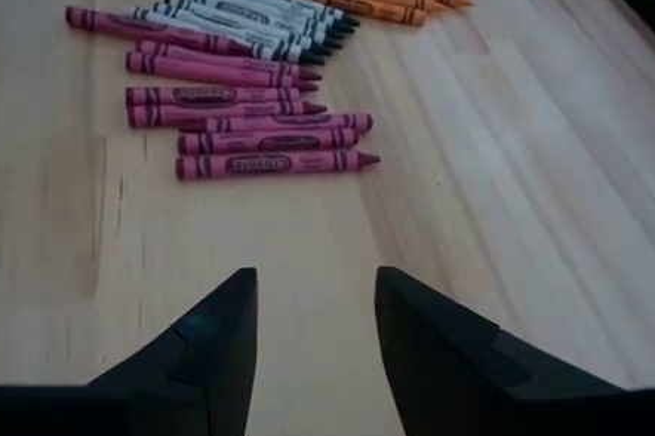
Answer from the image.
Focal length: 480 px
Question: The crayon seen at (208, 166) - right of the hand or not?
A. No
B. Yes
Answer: A. No

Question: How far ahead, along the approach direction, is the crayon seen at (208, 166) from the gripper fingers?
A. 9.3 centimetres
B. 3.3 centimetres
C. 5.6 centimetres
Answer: A. 9.3 centimetres

